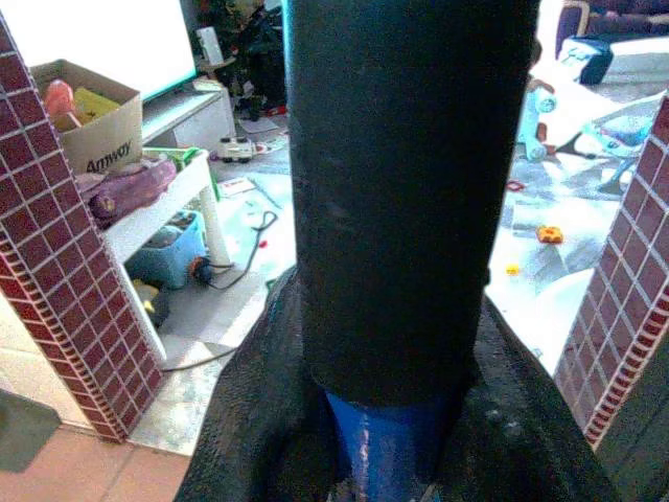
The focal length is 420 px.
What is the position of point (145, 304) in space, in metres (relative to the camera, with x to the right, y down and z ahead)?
(-0.490, 0.150, 1.096)

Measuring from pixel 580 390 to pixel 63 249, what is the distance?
2.907 feet

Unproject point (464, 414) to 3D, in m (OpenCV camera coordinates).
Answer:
(0.019, 0.024, 0.060)

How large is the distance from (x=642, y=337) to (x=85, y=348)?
892 millimetres

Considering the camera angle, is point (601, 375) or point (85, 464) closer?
point (601, 375)

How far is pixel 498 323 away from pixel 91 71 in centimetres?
133.9

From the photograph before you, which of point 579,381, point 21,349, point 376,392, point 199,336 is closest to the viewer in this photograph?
point 376,392

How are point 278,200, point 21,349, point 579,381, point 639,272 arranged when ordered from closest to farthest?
point 639,272 < point 579,381 < point 21,349 < point 278,200

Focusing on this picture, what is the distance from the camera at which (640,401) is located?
0.54 m

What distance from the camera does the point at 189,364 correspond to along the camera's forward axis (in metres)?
1.06

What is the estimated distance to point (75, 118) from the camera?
1071 mm

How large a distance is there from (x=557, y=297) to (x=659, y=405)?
465 millimetres

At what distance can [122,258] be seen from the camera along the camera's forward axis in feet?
3.01

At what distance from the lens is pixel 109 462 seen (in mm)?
883

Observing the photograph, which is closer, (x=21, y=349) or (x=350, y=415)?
(x=350, y=415)

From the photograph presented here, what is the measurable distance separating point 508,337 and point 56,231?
2.668ft

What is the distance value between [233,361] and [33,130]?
0.77 metres

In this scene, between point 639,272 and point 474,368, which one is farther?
point 639,272

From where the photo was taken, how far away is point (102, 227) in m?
0.89

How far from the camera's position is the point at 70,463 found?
2.909 ft

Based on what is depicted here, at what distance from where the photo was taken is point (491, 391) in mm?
59

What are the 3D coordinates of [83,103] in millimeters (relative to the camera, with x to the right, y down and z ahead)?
(-676, -389, 1130)

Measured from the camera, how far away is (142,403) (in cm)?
96.2
